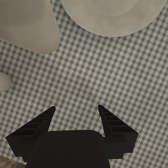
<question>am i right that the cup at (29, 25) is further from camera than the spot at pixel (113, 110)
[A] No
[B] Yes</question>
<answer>A</answer>
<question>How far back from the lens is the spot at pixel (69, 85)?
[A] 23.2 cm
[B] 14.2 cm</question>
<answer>B</answer>
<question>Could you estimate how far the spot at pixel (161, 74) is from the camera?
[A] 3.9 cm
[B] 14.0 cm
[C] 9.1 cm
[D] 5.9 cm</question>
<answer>B</answer>
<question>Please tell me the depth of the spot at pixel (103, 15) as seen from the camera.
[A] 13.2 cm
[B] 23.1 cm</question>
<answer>A</answer>
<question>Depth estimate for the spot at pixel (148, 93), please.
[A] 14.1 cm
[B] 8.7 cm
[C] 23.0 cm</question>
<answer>A</answer>
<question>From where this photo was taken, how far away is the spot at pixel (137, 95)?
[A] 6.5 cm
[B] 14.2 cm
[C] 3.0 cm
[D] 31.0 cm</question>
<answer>B</answer>
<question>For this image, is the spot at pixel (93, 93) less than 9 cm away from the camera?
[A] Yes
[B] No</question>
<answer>B</answer>
